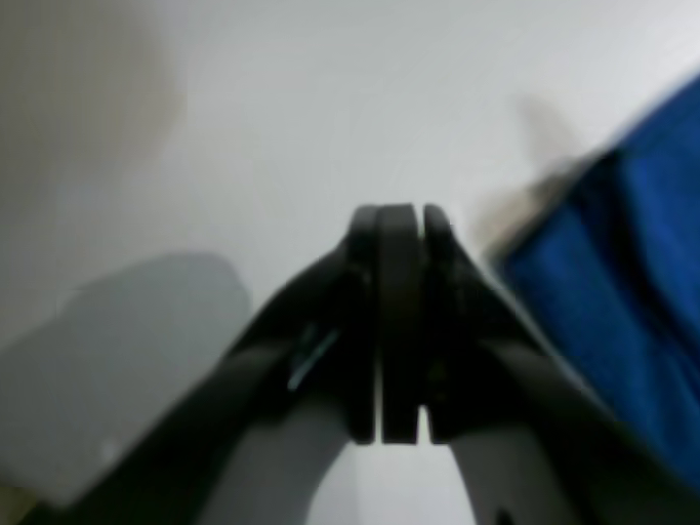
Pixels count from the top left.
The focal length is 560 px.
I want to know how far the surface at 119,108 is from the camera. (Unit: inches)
6.7

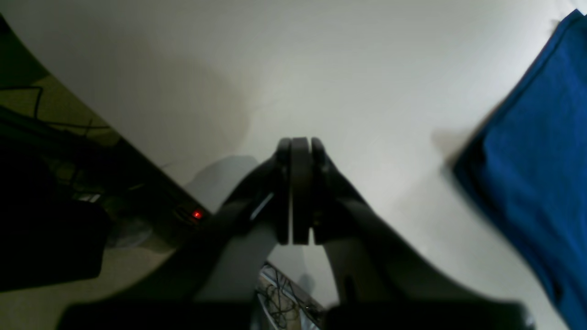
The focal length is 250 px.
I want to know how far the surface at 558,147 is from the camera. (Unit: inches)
7.6

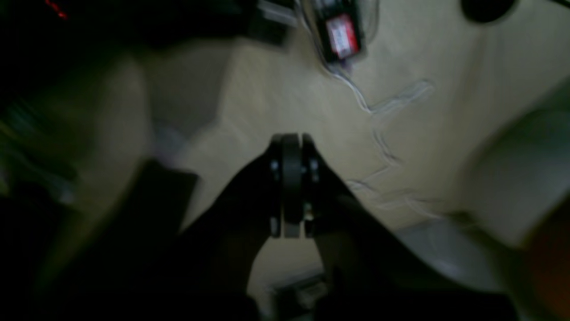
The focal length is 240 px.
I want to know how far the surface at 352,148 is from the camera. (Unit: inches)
10.6

